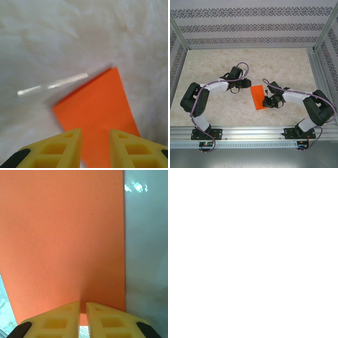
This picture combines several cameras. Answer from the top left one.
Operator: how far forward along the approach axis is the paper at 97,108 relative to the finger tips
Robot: roughly 6.7 cm
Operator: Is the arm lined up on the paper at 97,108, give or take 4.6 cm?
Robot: yep
